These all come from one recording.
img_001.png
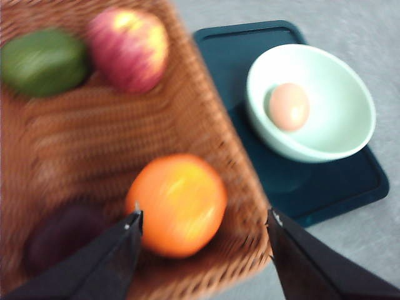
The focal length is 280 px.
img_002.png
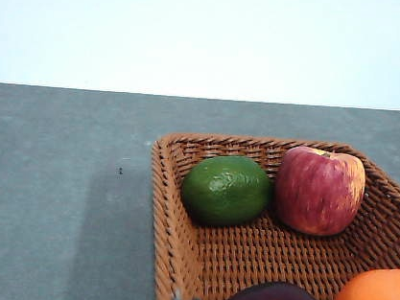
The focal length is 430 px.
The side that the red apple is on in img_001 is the left.
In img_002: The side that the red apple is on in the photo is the right.
